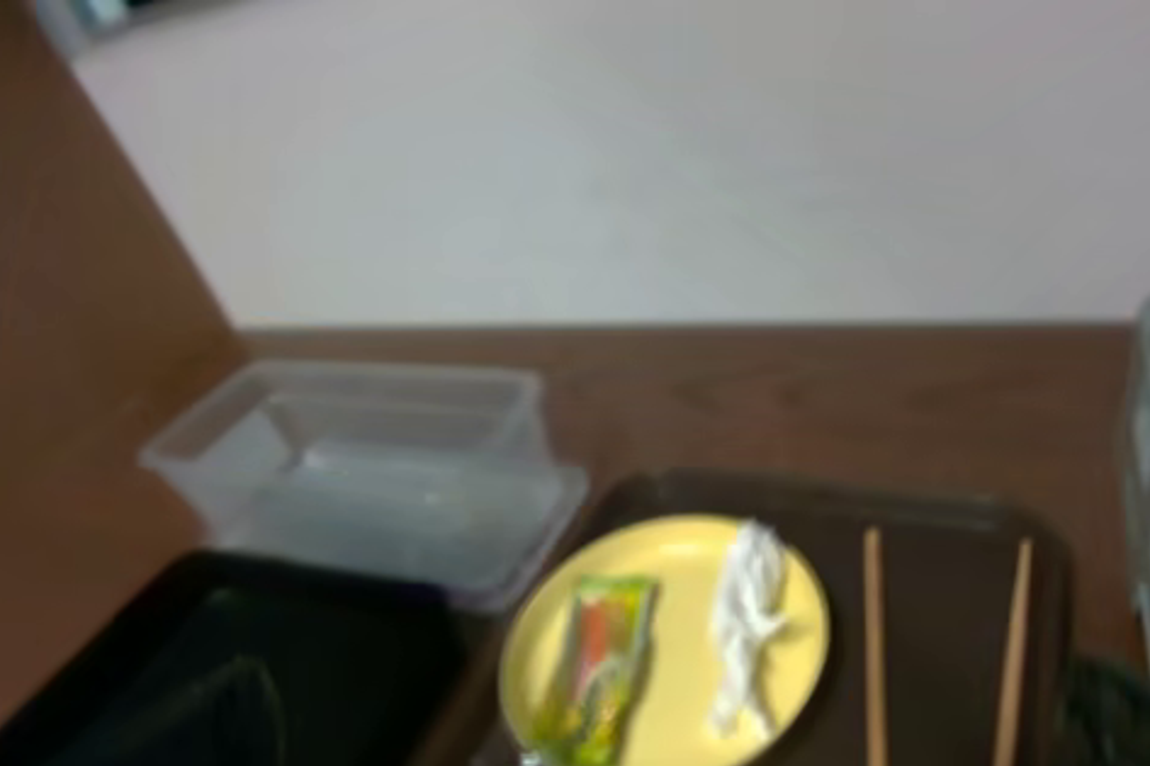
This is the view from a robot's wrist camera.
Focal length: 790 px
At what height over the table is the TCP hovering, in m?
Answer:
0.287
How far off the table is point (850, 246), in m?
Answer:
0.074
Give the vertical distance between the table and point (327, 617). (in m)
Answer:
0.000
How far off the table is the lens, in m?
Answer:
0.369
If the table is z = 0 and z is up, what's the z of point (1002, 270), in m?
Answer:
0.050
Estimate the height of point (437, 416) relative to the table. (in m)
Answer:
0.059
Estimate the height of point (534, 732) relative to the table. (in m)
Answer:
0.018
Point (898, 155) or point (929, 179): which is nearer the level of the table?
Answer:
point (929, 179)
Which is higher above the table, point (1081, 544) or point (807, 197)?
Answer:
point (807, 197)
